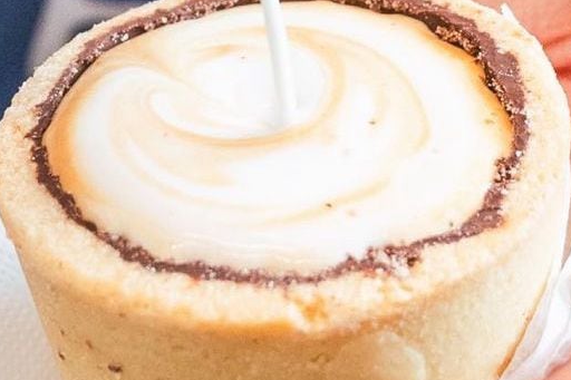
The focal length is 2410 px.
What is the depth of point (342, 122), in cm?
25.7
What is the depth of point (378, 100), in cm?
25.9
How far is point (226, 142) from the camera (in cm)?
25.8
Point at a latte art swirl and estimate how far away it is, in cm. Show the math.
Location: (262, 177)
Edges: (46, 146), (507, 130)
Size in pixels = √((507 - 46)² + (146 - 130)²) = 461 px
True size ≈ 4.9 cm
Depth = focal length × true size / size in pixels = 2410 × 4.9 / 461 = 25.6 cm
